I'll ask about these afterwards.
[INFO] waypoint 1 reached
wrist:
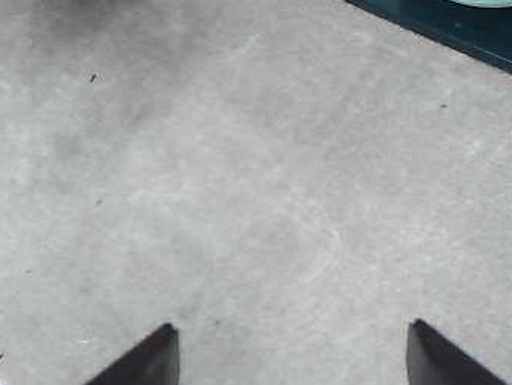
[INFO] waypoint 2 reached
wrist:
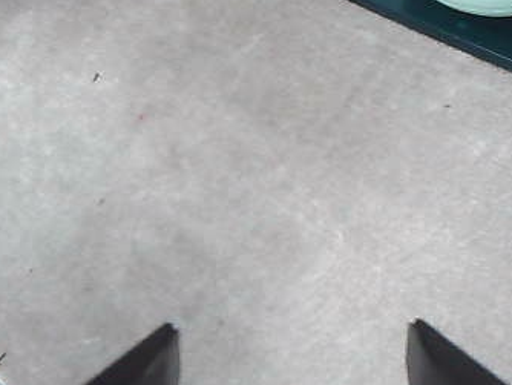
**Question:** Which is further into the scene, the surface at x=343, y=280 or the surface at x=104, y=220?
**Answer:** surface at x=104, y=220

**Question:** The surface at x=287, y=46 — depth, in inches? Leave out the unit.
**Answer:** 14.0

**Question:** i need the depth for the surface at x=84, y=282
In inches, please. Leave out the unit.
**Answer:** 13.7

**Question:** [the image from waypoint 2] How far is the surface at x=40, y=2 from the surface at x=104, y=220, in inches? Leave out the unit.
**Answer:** 6.3

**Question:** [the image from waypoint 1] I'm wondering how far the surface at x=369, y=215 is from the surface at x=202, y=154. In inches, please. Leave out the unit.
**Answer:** 3.7

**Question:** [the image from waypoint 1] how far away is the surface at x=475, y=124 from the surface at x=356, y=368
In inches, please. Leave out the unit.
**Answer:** 4.7

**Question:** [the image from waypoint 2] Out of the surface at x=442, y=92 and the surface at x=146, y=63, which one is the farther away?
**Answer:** surface at x=146, y=63

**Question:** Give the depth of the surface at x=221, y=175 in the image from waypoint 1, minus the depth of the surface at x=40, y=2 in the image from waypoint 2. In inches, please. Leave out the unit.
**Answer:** -3.5

